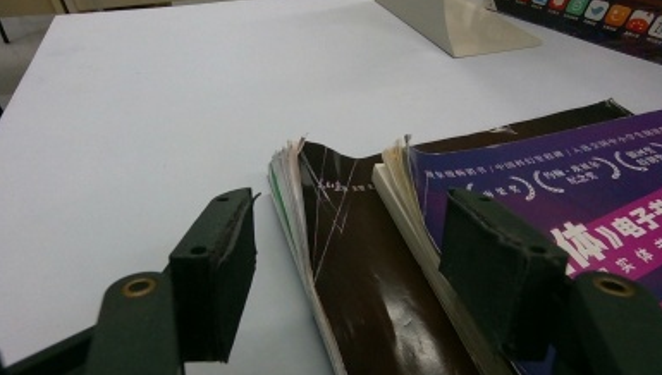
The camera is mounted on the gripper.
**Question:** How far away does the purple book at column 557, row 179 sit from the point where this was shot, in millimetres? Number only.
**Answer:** 155

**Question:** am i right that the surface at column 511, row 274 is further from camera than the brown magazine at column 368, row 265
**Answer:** no

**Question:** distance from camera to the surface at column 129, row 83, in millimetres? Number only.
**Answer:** 238

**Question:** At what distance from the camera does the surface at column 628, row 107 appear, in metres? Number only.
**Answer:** 0.231

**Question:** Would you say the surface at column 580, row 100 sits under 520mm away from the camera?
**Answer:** yes

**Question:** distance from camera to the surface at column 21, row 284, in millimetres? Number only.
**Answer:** 133

